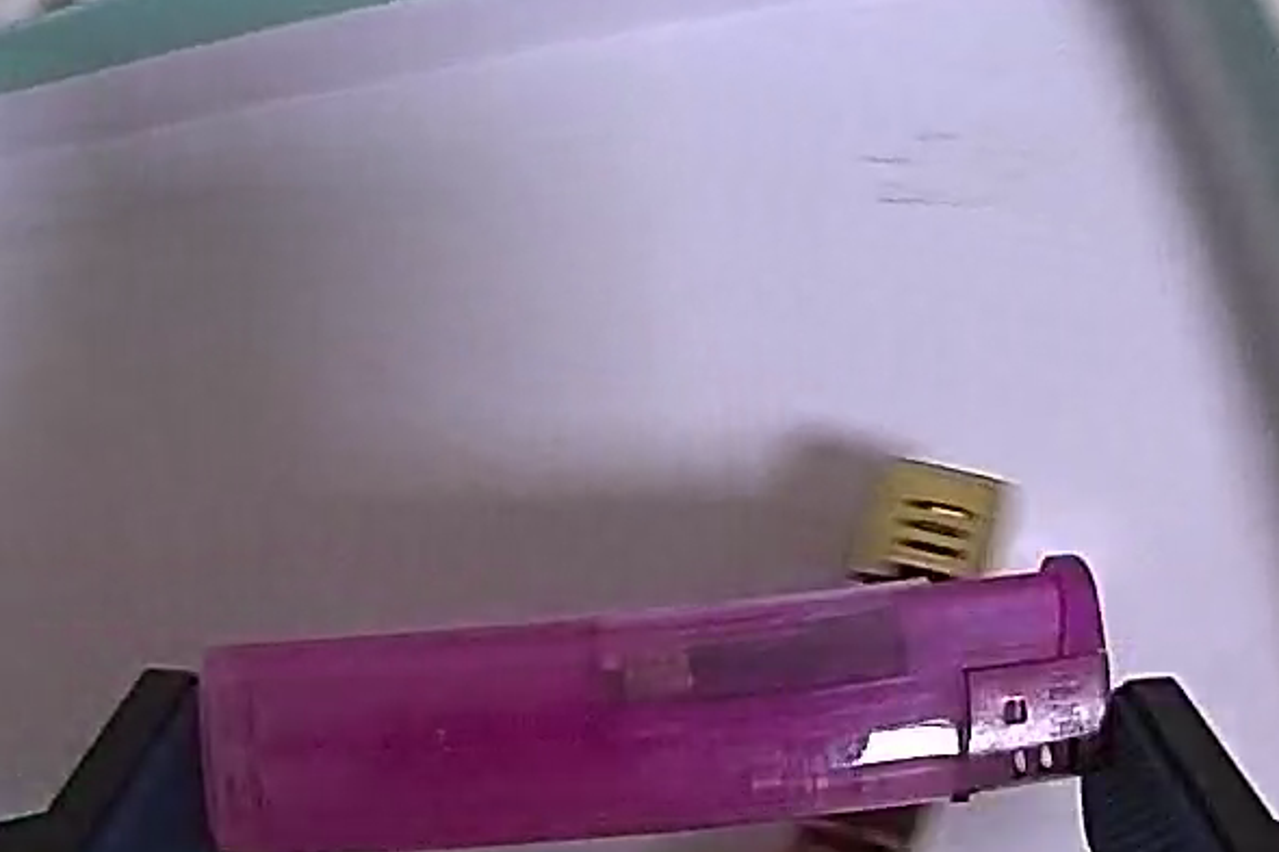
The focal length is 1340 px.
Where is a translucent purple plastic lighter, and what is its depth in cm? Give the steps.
Pixel: (655, 710)
Edges: (640, 614), (663, 832)
Size in the image = √((663 - 640)² + (832 - 614)²) = 219 px
True size ≈ 1.9 cm
Distance = focal length · true size / size in the image = 1340 · 1.9 / 219 = 11.6 cm
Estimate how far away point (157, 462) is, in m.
0.190
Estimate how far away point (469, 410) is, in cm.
18.7
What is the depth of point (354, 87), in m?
0.217
